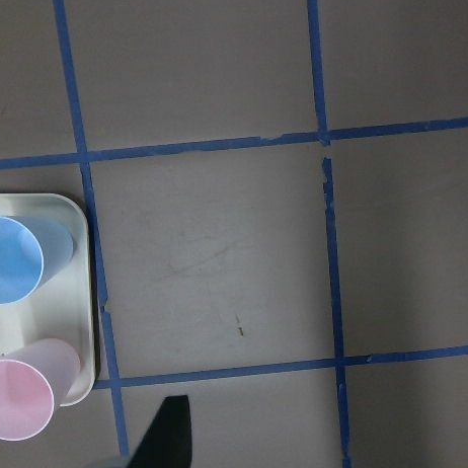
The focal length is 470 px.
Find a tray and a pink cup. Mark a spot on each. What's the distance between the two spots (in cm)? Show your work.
Tray: pixel (59, 311), depth: about 49.1 cm
Pink cup: pixel (15, 392), depth: about 47.3 cm
Difference across the image: about 8.7 cm
Depth difference = 49.1 - 47.3 = 1.8 cm
Straight-line distance = sqrt(difference across the image^2 + depth difference^2) = sqrt(8.7^2 + 1.8^2) = 8.9 cm
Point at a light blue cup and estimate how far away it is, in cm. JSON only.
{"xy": [15, 252], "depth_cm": 46.7}
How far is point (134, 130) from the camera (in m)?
0.47
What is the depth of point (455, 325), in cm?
50.7
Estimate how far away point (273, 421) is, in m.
0.52
